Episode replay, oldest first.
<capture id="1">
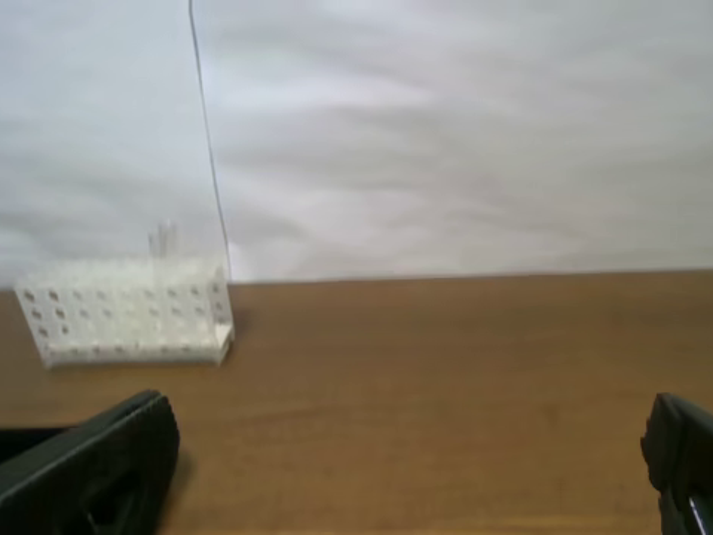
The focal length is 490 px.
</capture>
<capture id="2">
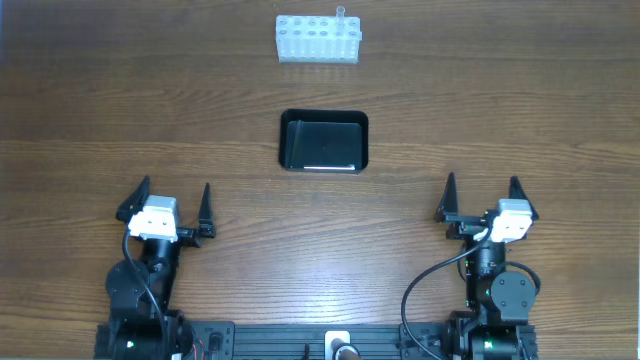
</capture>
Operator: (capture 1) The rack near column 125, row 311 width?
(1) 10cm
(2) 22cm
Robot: 1
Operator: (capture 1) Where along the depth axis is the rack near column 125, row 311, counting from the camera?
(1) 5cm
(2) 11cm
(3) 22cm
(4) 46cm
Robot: 4
